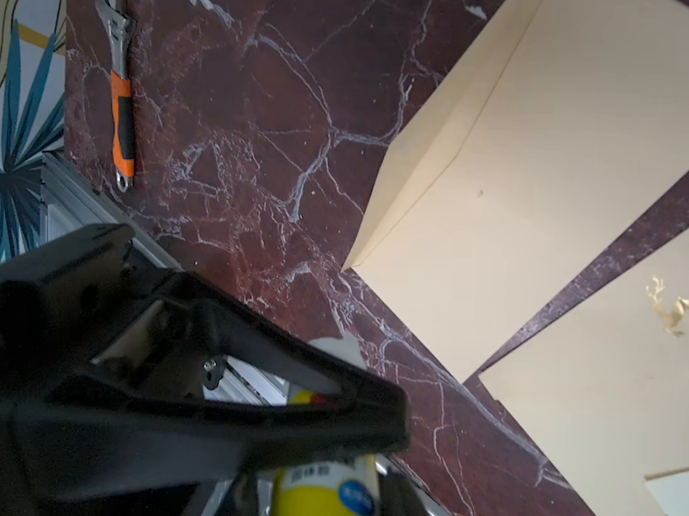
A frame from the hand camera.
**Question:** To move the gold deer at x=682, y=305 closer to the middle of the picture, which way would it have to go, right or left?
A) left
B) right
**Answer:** A

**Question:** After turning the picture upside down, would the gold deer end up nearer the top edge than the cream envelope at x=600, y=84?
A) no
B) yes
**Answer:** B

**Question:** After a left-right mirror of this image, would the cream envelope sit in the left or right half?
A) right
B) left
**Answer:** B

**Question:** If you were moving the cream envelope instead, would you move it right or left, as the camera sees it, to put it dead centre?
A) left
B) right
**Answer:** A

